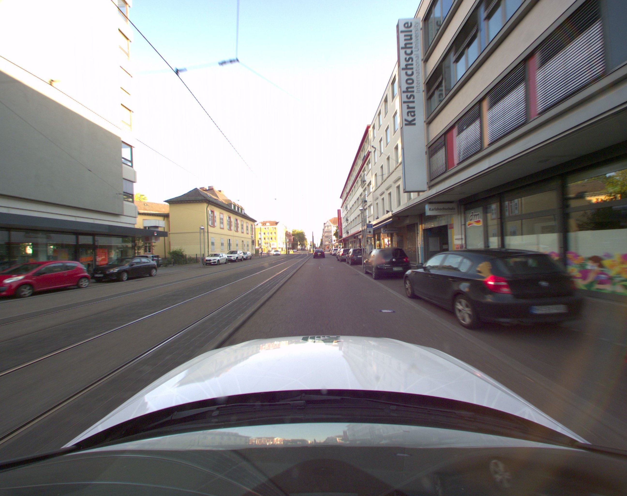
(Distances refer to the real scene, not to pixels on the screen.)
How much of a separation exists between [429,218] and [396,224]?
3.97m

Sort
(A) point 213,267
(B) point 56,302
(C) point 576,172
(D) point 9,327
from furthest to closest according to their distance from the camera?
(A) point 213,267 > (B) point 56,302 > (C) point 576,172 > (D) point 9,327

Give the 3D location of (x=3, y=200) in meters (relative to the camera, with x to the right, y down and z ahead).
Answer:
(-16.70, -2.41, 12.44)

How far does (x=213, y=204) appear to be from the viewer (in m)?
36.1

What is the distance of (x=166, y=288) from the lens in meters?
9.82

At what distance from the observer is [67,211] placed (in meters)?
15.7

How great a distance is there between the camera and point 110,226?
16589 millimetres

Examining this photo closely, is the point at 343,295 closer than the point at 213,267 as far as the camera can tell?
Yes

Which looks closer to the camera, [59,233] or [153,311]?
[153,311]

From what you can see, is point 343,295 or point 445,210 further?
point 445,210

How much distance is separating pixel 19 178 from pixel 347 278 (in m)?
18.8

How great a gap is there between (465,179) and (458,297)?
4.96 meters

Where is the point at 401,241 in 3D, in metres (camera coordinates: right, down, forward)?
(6.63, -0.42, 18.53)

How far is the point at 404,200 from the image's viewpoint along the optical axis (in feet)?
58.9

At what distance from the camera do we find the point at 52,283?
10760 millimetres

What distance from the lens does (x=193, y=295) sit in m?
7.91

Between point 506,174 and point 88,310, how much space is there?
1236cm

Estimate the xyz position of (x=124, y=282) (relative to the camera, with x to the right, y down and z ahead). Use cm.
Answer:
(-1191, 216, 1449)

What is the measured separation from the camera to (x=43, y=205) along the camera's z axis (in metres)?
14.3

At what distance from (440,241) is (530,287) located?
1191 centimetres

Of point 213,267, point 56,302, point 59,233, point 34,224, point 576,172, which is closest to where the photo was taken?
point 576,172

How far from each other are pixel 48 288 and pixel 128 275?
4.43 metres

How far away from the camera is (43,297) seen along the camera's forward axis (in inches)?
398
